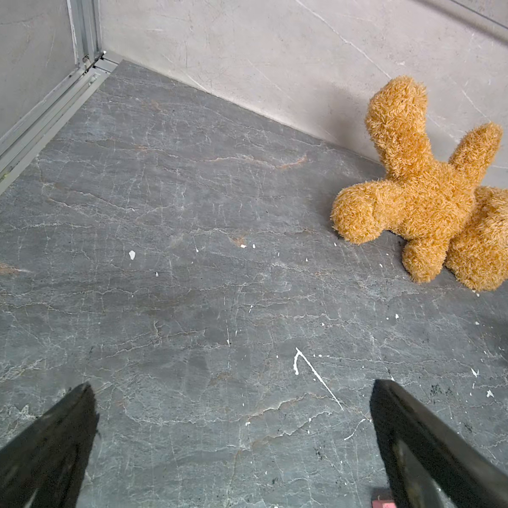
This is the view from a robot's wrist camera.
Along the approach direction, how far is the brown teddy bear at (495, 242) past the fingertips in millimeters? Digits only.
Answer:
265
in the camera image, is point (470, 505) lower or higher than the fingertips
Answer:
lower
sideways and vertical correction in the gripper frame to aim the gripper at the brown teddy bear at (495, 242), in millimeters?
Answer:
right by 335, down by 77
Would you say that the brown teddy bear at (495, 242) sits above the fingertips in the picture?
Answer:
yes
